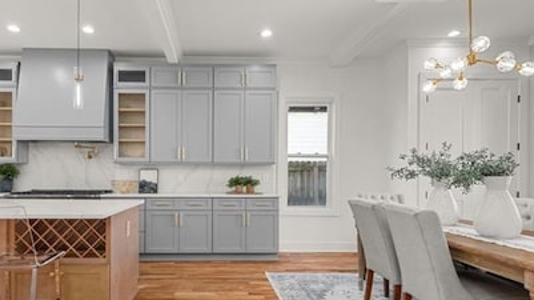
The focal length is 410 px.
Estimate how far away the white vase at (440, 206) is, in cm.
310.5
